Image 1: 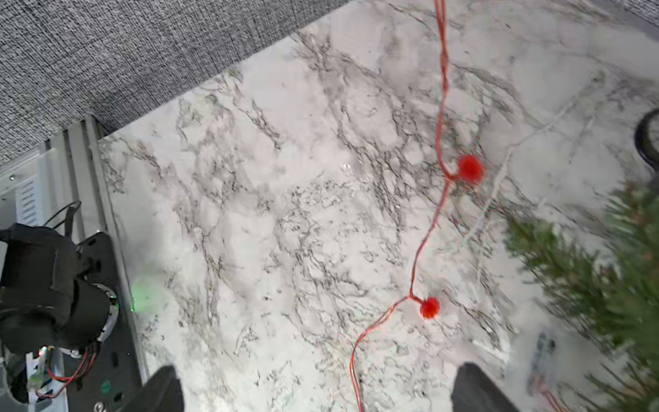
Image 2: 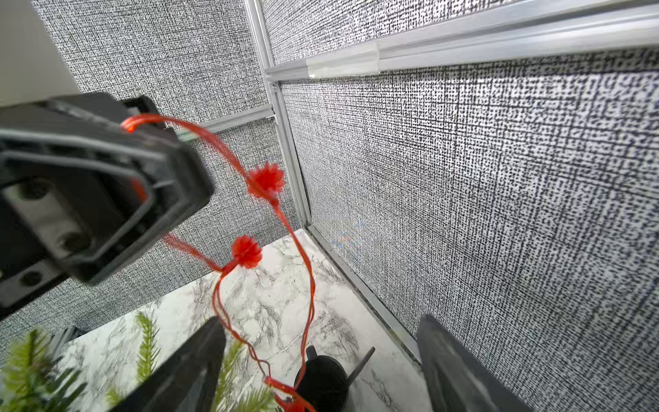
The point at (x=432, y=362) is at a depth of 9 centimeters.
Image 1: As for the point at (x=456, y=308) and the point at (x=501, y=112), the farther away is the point at (x=501, y=112).
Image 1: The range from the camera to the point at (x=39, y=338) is 35 centimeters.
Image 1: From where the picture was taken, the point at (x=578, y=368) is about 36 centimeters away.
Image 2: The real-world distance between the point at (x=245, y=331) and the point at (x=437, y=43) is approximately 61 centimeters.
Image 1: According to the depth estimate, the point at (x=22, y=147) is 59 centimeters from the camera.
